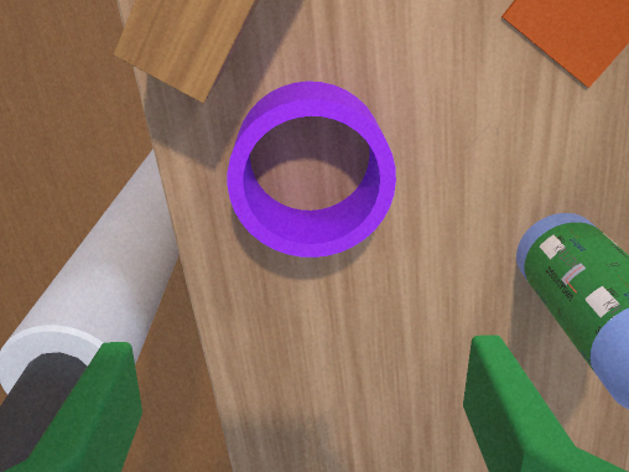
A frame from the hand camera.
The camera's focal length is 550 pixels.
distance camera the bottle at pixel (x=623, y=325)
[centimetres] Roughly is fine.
Around 27 centimetres
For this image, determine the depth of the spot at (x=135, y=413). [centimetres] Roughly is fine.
Around 10 centimetres
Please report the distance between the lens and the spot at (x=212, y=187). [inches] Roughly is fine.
Around 14 inches
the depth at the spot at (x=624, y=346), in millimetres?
Around 266 millimetres
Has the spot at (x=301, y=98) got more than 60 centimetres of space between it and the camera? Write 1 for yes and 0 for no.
0
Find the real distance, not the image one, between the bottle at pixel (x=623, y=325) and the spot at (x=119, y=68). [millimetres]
Around 1179 millimetres
